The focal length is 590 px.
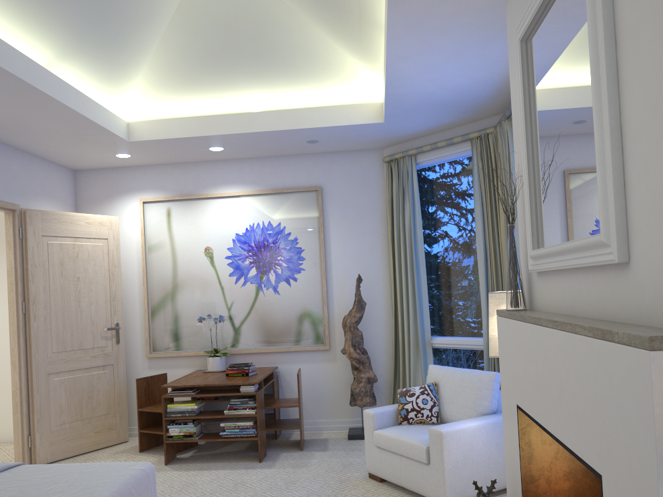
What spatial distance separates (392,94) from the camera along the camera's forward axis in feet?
12.7

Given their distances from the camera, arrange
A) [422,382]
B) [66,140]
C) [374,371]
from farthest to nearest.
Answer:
[374,371]
[422,382]
[66,140]

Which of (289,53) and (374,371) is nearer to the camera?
(289,53)

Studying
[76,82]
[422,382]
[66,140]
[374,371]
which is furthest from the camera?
[374,371]

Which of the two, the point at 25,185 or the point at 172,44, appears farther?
the point at 25,185

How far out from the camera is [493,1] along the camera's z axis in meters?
2.69

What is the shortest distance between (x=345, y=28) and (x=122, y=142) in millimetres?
1978

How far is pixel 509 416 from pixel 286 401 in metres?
2.74

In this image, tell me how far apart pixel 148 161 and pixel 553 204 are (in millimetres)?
4175

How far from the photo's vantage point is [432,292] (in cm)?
499

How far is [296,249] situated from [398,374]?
1.43m

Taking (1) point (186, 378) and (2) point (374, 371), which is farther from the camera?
(2) point (374, 371)

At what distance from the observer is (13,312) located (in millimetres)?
4526

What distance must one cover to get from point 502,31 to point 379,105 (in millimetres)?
1577

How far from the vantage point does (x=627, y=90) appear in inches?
55.1

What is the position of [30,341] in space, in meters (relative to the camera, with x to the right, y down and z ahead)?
(-2.35, 0.73, 4.57)

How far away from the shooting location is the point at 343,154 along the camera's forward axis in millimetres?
5355

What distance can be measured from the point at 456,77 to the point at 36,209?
3.49m

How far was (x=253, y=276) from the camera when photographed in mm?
5335

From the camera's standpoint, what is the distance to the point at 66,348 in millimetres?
4792

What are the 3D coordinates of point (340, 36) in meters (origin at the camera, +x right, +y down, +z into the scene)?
(0.06, -1.42, 4.06)

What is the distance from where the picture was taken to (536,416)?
1.95m

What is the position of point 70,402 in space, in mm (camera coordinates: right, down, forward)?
(-2141, 1258, 4771)
